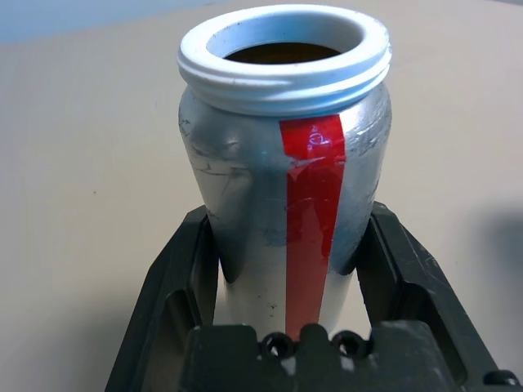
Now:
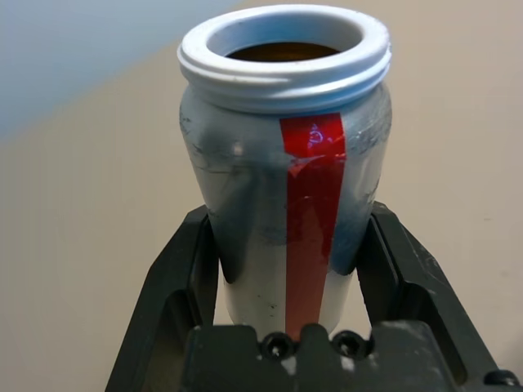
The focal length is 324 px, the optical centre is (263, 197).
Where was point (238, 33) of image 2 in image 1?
moved
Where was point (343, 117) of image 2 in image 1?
moved
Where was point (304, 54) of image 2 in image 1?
moved
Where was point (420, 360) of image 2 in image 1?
on the gripper
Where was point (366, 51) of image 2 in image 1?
on the gripper
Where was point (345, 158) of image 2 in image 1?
on the gripper
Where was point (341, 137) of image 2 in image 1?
moved
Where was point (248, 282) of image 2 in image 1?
on the gripper
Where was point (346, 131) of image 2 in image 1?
moved
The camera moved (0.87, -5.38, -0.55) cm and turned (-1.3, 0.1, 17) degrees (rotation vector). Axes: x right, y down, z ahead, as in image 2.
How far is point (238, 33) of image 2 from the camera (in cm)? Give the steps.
In image 1: it moved, so can't triangulate
Depth by eye ≈ 8.2 cm
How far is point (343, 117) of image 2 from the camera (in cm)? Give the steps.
In image 1: it moved, so can't triangulate
Depth by eye ≈ 6.5 cm
